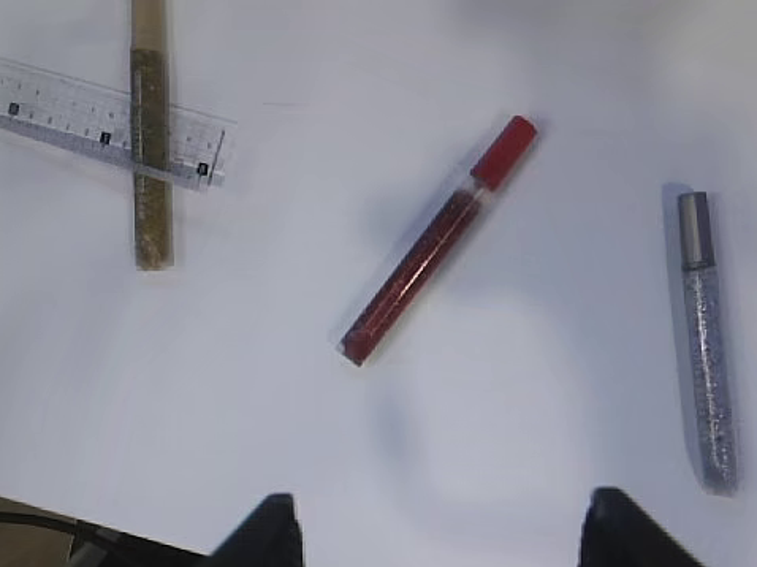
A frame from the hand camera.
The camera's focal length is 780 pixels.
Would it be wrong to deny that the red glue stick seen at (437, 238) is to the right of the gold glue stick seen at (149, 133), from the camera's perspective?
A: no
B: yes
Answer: B
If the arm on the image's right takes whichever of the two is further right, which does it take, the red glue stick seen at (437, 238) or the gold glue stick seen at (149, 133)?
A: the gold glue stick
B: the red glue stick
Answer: B
